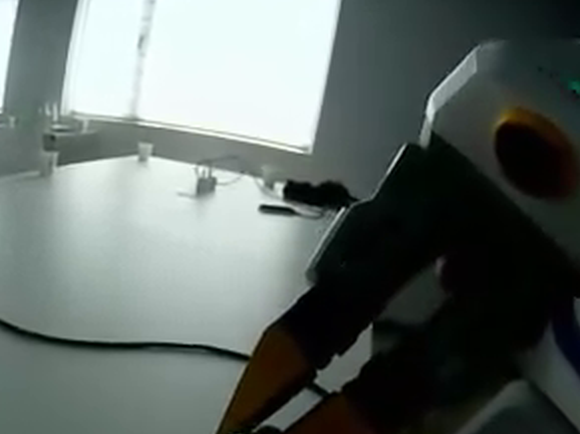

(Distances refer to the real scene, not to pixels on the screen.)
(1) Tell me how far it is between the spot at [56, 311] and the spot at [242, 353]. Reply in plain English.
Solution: Looks like 25 cm.
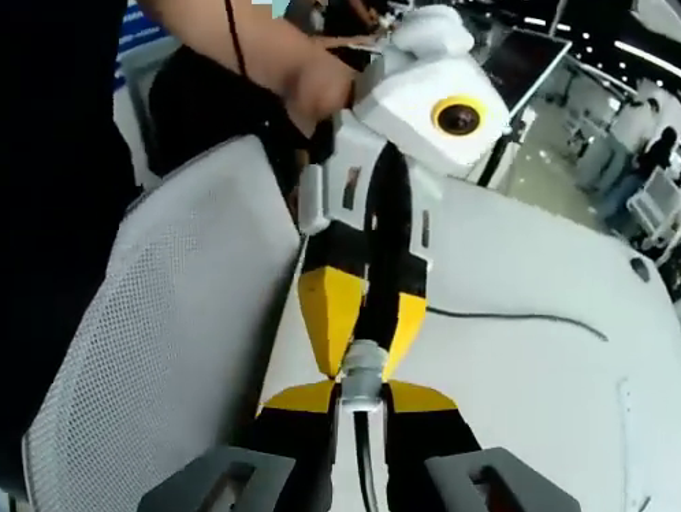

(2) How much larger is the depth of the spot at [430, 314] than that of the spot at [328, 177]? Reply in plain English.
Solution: Just about 22 cm.
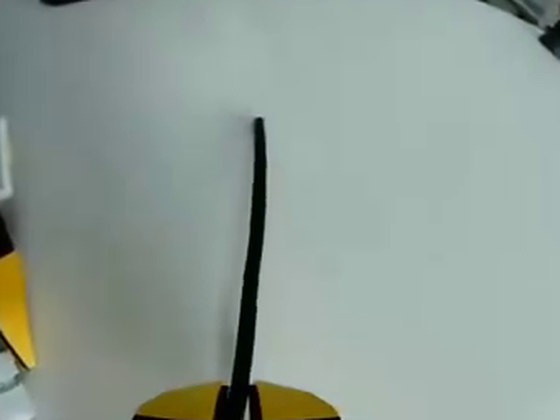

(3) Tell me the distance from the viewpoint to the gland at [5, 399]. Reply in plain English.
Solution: The gland at [5, 399] sits about 9 cm away.
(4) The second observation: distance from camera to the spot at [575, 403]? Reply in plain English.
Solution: 28 cm, roughly.
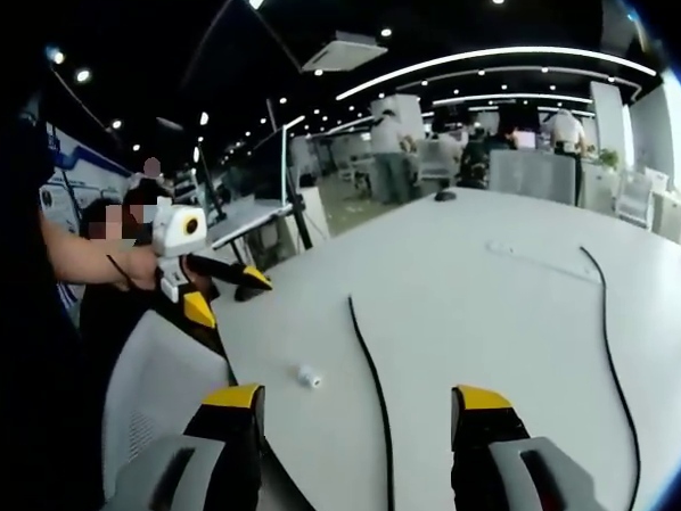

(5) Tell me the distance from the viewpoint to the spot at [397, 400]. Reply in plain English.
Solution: That's 24 cm.
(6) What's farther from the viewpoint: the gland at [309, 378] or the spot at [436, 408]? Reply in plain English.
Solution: The gland at [309, 378] is more distant.
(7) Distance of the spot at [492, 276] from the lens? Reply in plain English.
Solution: It's 41 cm away.
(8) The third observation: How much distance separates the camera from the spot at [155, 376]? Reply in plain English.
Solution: That's 12 cm.
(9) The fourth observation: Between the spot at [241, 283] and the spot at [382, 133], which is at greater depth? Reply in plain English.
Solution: Probably the spot at [382, 133].
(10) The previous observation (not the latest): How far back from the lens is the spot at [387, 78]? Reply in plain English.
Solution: Depth: 25 cm.
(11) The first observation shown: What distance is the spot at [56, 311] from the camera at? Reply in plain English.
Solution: Close to 48 cm.
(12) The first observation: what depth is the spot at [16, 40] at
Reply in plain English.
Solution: Close to 286 cm.
